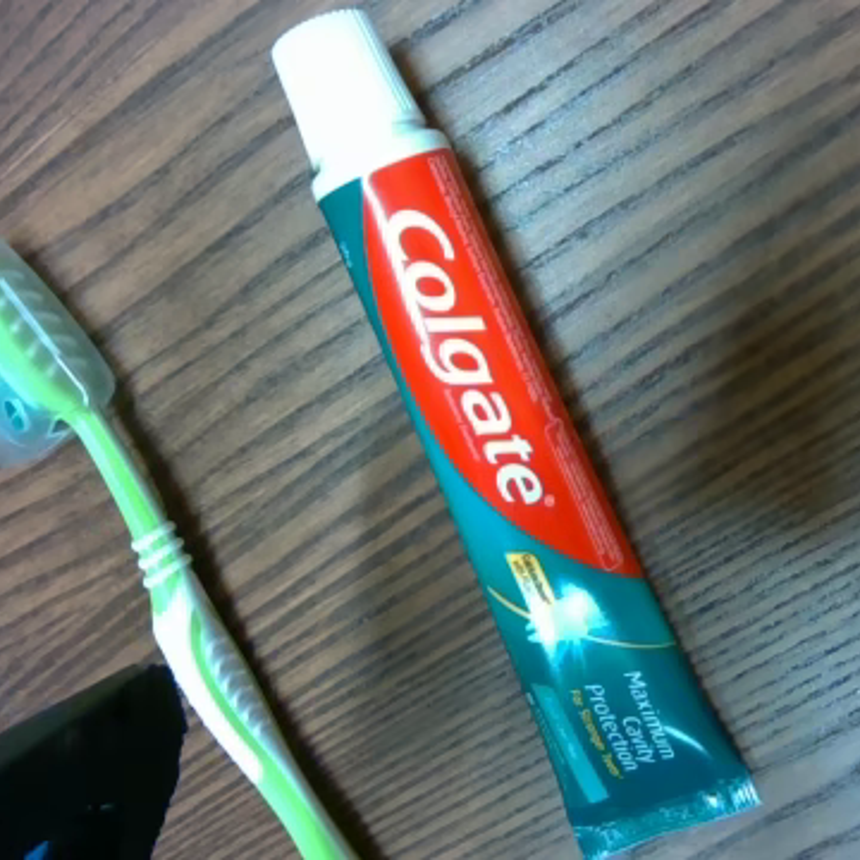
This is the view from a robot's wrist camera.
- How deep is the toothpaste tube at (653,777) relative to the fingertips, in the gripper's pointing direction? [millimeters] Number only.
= 25
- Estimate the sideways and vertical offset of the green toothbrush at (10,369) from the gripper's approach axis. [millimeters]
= left by 89; up by 26
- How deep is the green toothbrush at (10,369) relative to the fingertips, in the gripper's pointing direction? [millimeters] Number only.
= 49
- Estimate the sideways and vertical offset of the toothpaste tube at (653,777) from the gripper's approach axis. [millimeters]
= right by 20; down by 40
